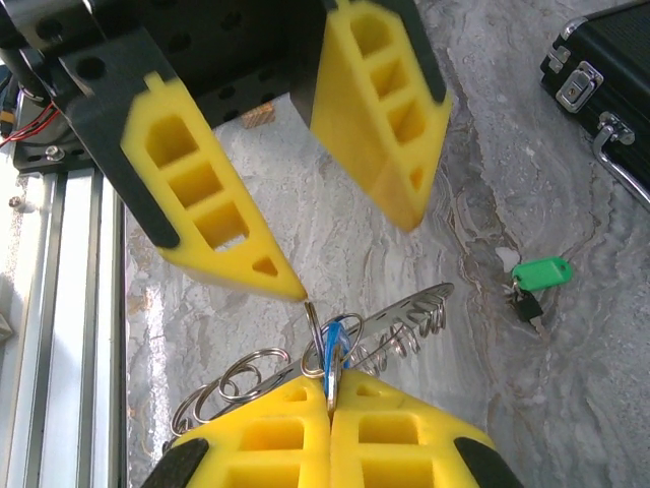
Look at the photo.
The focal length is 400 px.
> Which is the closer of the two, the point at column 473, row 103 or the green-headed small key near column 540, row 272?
The green-headed small key near column 540, row 272.
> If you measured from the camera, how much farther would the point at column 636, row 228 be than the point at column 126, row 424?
7.9 cm.
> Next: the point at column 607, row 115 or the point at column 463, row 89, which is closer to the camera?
The point at column 607, row 115.
